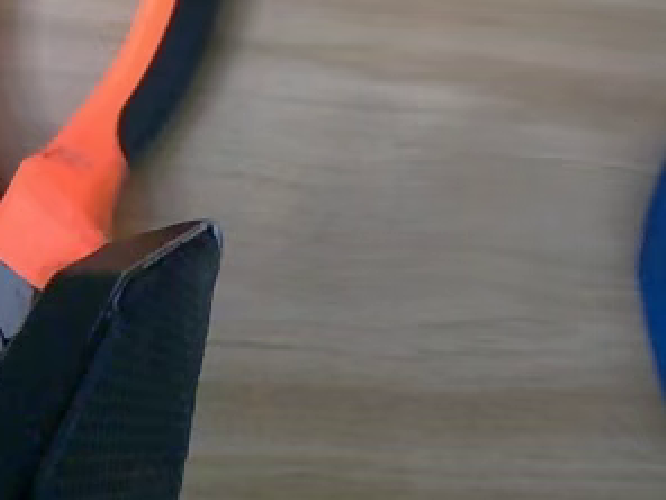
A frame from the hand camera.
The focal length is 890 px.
How far away does the surface at <505, 244> sit from the point where this was shot? Reply in plain English.

The camera sees the surface at <505, 244> at a depth of 0.165 m.

Camera-to-surface at <367, 260> range? Reply in plain English.

The range from the camera to the surface at <367, 260> is 0.162 m.

The surface at <102, 210> further away than the surface at <525, 127>?

No

Between the surface at <525, 127> and the surface at <327, 185>, how far is it? Reply in plain English.

The vector from the surface at <327, 185> to the surface at <525, 127> has a length of 0.041 m.

